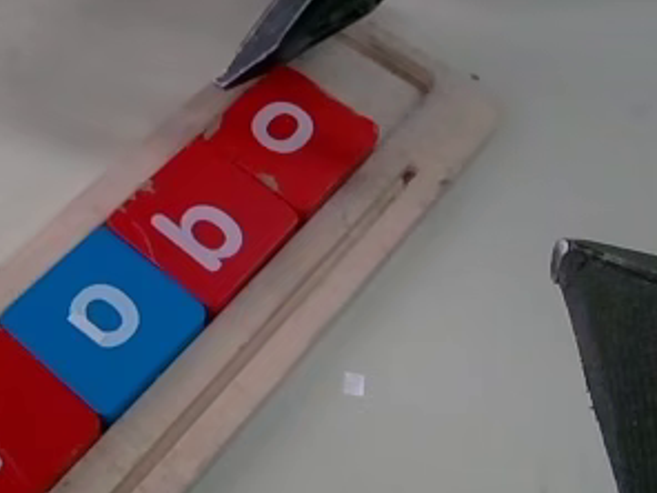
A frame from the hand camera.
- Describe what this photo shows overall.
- A wooden tray runs diagonally across a pale, smooth surface, holding a row of red and blue square tiles with white letters on them. Dark gripper fingers reach in from the top and the right side of the view.
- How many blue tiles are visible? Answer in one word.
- One
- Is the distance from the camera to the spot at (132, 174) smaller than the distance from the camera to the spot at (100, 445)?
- No
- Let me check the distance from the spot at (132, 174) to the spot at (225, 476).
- I'd say 2.8 in.
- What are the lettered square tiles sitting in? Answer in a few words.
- A wooden tray
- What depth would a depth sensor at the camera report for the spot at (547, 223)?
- Depth: 8.7 in.
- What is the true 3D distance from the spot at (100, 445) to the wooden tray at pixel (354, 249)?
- About 2.8 in apart.
